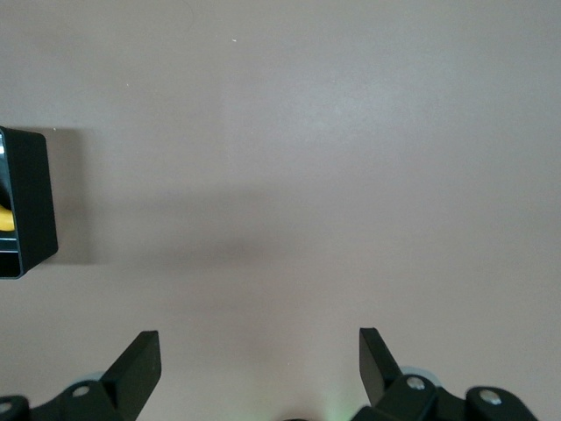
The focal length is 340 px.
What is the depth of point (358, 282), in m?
0.641
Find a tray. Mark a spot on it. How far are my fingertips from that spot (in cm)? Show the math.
Where the fingertips would meet: pixel (260, 335), depth: about 16.4 cm
Tray: pixel (26, 203), depth: about 53.7 cm
Forward = object depth - fingertip depth = 53.7 - 16.4 = 37.3 cm
Right of the fingertips: about -39.9 cm
Down from the fingertips: about -7.4 cm
Total distance = sqrt(forward^2 + right^2 + down^2) = sqrt(37.3^2 + (-39.9)^2 + (-7.4)^2) = 55.1 cm
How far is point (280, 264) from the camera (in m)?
0.638
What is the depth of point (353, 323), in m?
0.657
